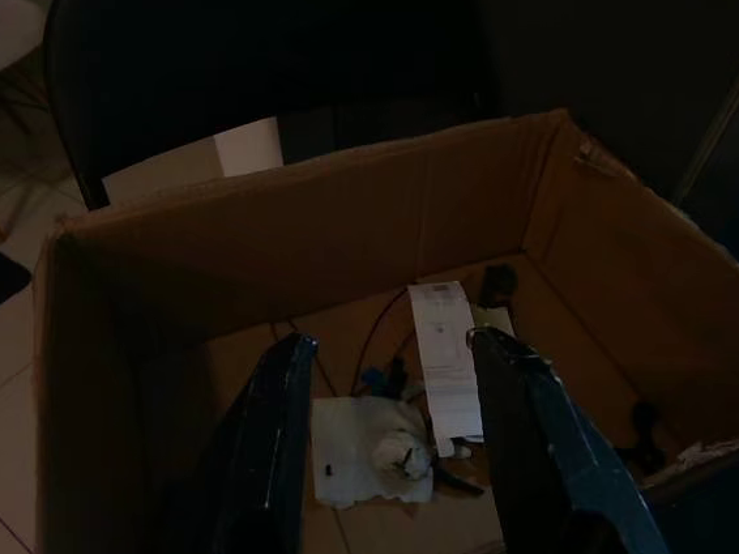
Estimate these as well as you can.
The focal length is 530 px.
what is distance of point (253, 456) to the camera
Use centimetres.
About 6.9 cm from the camera.
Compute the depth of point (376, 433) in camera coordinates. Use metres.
That's 0.437 m.
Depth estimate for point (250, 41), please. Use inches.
18.5 in.
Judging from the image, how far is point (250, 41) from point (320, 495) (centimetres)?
That's roughly 38.7 cm.
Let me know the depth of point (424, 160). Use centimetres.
Somewhere near 44.7 cm.
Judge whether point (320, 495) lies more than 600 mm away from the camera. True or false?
False
